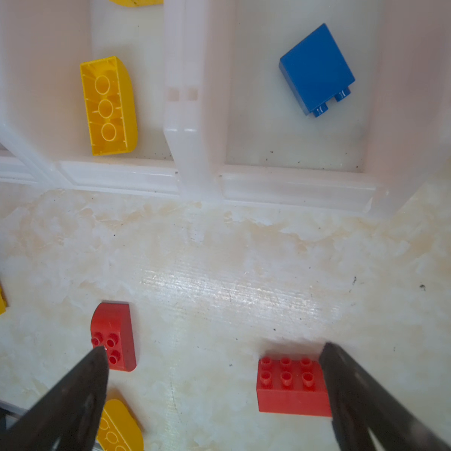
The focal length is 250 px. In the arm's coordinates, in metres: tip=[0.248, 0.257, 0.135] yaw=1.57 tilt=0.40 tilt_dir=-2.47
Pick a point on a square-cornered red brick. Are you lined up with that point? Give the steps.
Square-cornered red brick: at (291, 384)
Going straight down, the gripper lands at: (248, 257)
Offset right in the picture ≈ 0.037 m
Offset up in the picture ≈ -0.085 m
Picture right, in the arm's axes = (cos(yaw), sin(yaw)) = (cos(1.57), sin(1.57)) = (0.001, 1.000)
Picture up, in the arm's axes = (-sin(yaw), cos(yaw)) = (-1.000, 0.001)
Move = offset right * picture right + offset up * picture up = 0.037 * (0.001, 1.000) + (-0.085) * (-1.000, 0.001) = (0.085, 0.037) m
New position = tip + move = (0.248, 0.257) + (0.085, 0.037) = (0.333, 0.294) m
Length of the move = sqrt(0.085^2 + 0.037^2) = 0.093 m
Lined up (within 0.02 m)? 0.093 >= 0.02, so no
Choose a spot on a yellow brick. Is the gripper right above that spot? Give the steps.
Yellow brick: at (108, 106)
Going straight down, the gripper lands at: (248, 257)
Offset right in the picture ≈ -0.106 m
Offset up in the picture ≈ 0.113 m
Picture right, in the arm's axes = (cos(yaw), sin(yaw)) = (cos(1.57), sin(1.57)) = (0.001, 1.000)
Picture up, in the arm's axes = (-sin(yaw), cos(yaw)) = (-1.000, 0.001)
Move = offset right * picture right + offset up * picture up = -0.106 * (0.001, 1.000) + 0.113 * (-1.000, 0.001) = (-0.113, -0.106) m
New position = tip + move = (0.248, 0.257) + (-0.113, -0.106) = (0.135, 0.151) m
Length of the move = sqrt((-0.113)^2 + (-0.106)^2) = 0.155 m
Lined up (within 0.02 m)? 0.155 >= 0.02, so no
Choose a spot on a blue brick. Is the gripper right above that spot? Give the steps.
Blue brick: at (317, 70)
Going straight down, the gripper lands at: (248, 257)
Offset right in the picture ≈ 0.043 m
Offset up in the picture ≈ 0.126 m
Picture right, in the arm's axes = (cos(yaw), sin(yaw)) = (cos(1.57), sin(1.57)) = (0.001, 1.000)
Picture up, in the arm's axes = (-sin(yaw), cos(yaw)) = (-1.000, 0.001)
Move = offset right * picture right + offset up * picture up = 0.043 * (0.001, 1.000) + 0.126 * (-1.000, 0.001) = (-0.126, 0.043) m
New position = tip + move = (0.248, 0.257) + (-0.126, 0.043) = (0.122, 0.300) m
Length of the move = sqrt((-0.126)^2 + 0.043^2) = 0.133 m
Lined up (within 0.02 m)? 0.133 >= 0.02, so no
